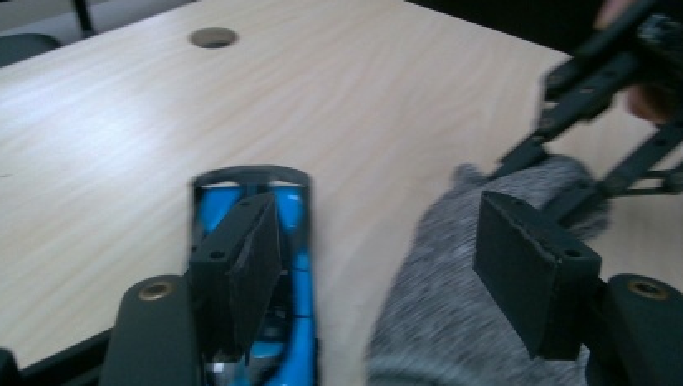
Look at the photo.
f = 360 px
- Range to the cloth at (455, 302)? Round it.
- approximately 0.15 meters
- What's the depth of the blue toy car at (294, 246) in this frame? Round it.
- approximately 0.19 meters
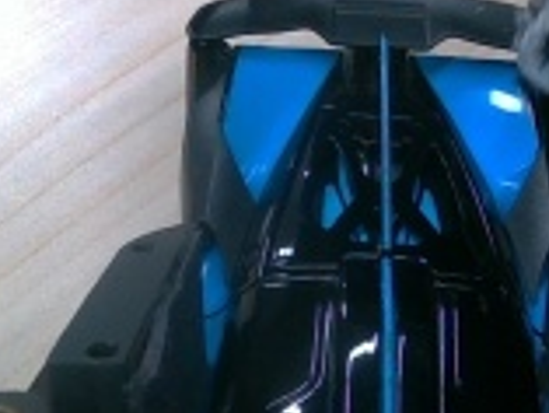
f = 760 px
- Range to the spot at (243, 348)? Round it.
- approximately 0.09 meters
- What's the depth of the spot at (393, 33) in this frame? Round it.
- approximately 0.13 meters
